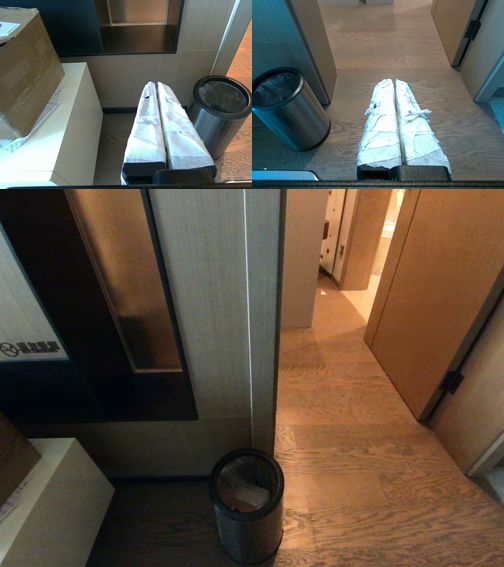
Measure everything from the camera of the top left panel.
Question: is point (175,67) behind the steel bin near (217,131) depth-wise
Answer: yep

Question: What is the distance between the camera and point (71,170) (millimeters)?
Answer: Maybe 437 mm.

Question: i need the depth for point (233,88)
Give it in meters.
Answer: Its depth is about 0.620 m.

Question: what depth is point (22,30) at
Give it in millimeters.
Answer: Maybe 356 mm.

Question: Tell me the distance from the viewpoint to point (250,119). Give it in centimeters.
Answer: Close to 86.6 cm.

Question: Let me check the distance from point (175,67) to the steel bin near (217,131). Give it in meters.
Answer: roughly 0.302 m

